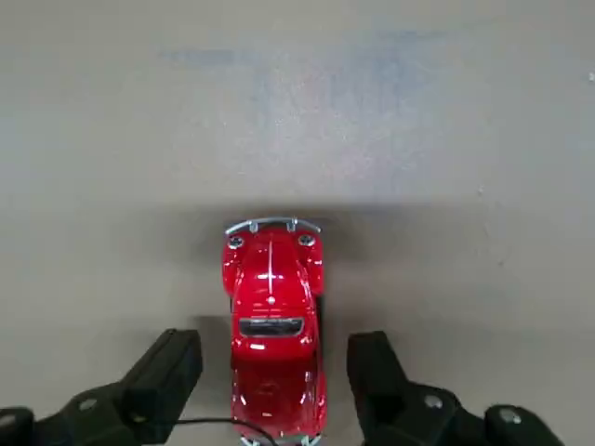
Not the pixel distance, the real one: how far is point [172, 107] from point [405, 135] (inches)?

4.3in

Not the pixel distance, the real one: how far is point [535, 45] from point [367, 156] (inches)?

3.5in

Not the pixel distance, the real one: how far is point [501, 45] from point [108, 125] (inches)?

7.2in

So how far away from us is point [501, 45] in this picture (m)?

0.158m

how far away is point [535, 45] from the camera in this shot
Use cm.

15.7cm

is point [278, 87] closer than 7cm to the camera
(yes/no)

no

